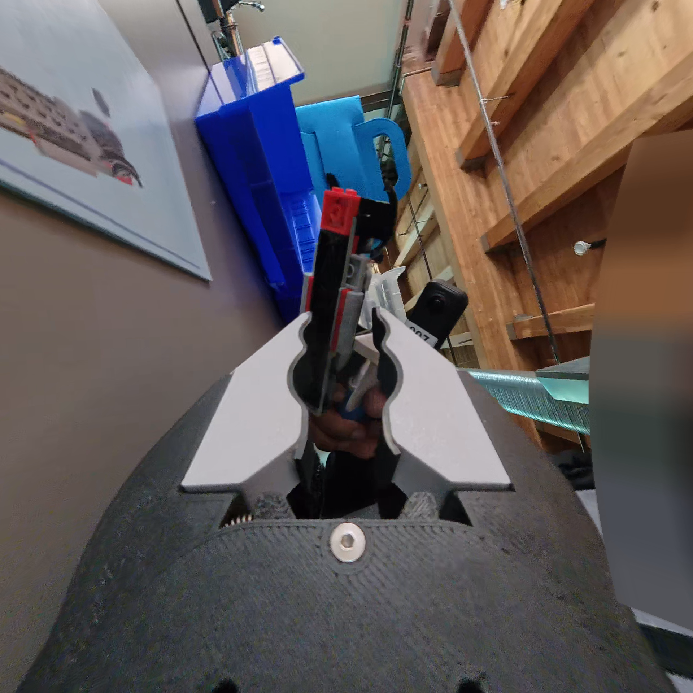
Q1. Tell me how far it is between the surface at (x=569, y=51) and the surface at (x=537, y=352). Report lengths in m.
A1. roughly 3.01 m

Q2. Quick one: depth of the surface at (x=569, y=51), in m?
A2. roughly 2.49 m

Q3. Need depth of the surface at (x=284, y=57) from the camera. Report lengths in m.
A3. roughly 0.31 m

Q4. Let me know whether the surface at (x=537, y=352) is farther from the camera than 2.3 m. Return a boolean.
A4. true

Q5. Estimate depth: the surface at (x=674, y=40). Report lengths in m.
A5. roughly 1.85 m

